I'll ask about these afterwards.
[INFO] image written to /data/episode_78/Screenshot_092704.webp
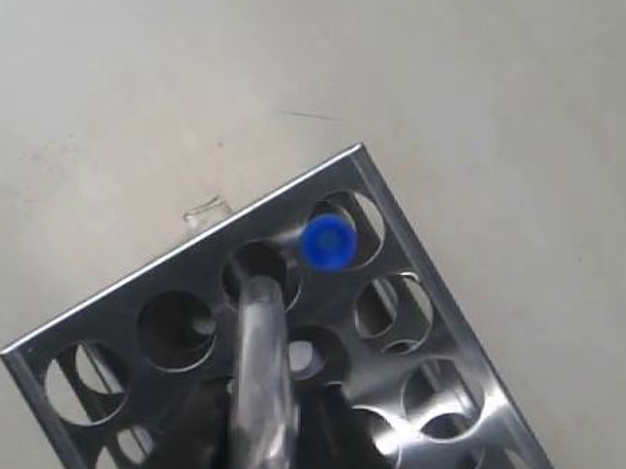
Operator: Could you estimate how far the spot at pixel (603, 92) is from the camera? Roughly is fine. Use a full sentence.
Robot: The distance from the camera to the spot at pixel (603, 92) is 288mm.
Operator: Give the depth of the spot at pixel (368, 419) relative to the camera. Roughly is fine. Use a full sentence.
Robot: Measured from the camera, the spot at pixel (368, 419) is 187mm away.
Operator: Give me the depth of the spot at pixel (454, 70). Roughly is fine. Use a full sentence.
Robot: In this image, the depth of the spot at pixel (454, 70) is roughly 282mm.
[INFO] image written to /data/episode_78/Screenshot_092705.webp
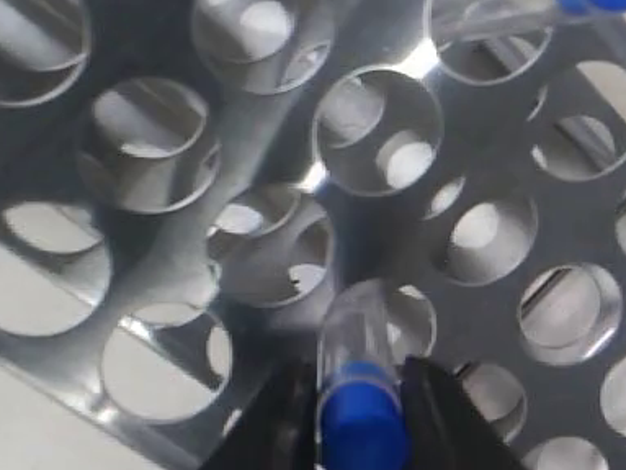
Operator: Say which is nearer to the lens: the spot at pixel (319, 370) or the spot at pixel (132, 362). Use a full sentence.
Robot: In the comparison between the spot at pixel (319, 370) and the spot at pixel (132, 362), the closer to the camera is the spot at pixel (319, 370).
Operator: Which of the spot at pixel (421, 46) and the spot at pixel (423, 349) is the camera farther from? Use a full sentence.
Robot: Of the spot at pixel (421, 46) and the spot at pixel (423, 349), the more remote from the camera is the spot at pixel (423, 349).
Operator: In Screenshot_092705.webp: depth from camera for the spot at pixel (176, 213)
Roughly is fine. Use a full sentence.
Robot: In camera coordinates, the spot at pixel (176, 213) has a depth of 134mm.
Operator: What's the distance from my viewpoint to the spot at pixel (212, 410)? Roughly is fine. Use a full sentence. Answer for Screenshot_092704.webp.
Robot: The spot at pixel (212, 410) sits 103mm from the camera.
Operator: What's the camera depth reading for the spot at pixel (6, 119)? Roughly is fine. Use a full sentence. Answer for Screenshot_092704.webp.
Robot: The distance from the camera to the spot at pixel (6, 119) is 261mm.
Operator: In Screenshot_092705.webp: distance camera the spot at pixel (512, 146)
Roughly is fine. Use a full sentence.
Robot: The spot at pixel (512, 146) sits 138mm from the camera.
